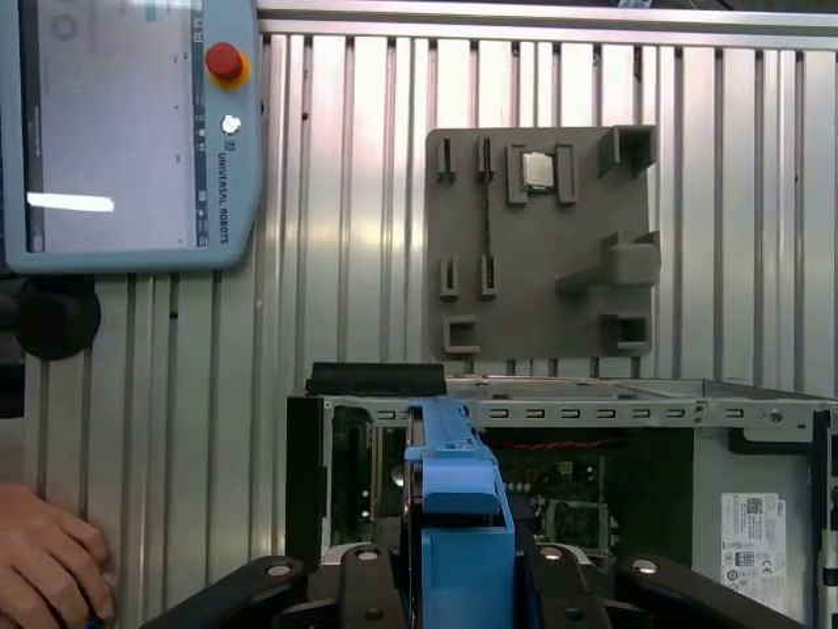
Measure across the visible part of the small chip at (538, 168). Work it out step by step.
Actual size ≈ 3.5 cm
Edge pixels: (538, 152), (538, 190)
Size in the image = 190 − 152 = 38 px
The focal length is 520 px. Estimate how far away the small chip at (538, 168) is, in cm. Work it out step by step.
Distance = focal length × actual size / size in the image = 520 × 3.5 / 38 = 47.9 cm
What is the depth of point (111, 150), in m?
0.461
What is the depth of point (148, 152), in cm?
46.0
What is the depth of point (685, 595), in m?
0.099
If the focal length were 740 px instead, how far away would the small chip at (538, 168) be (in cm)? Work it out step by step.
Distance = focal length × actual size / size in the image = 740 × 3.5 / 38 = 68.2 cm
